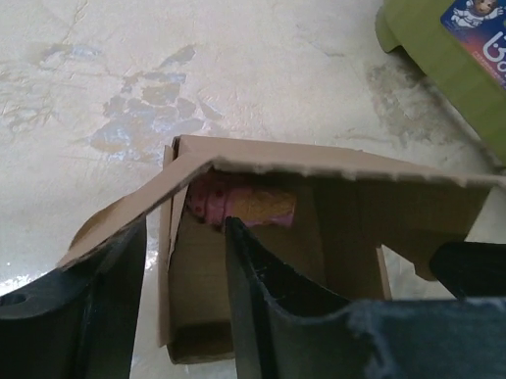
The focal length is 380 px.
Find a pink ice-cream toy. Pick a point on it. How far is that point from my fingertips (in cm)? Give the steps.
Where the fingertips would meet: at (185, 226), depth ≈ 14.8 cm
Pink ice-cream toy: at (218, 195), depth ≈ 23.1 cm
Ahead = object depth − fingertip depth = 23.1 − 14.8 = 8.3 cm
Right of the fingertips ≈ 1.5 cm
Down from the fingertips ≈ -0.5 cm
Total distance = √(ahead² + right² + down²) = √(8.3² + 1.5² + (-0.5)²) = 8.4 cm
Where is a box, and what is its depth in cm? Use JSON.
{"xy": [362, 202], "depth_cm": 20.6}
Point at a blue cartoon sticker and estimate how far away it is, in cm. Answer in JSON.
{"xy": [476, 19], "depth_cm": 24.4}
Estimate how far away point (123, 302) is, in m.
0.103
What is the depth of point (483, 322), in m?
0.033
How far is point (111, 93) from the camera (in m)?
0.284
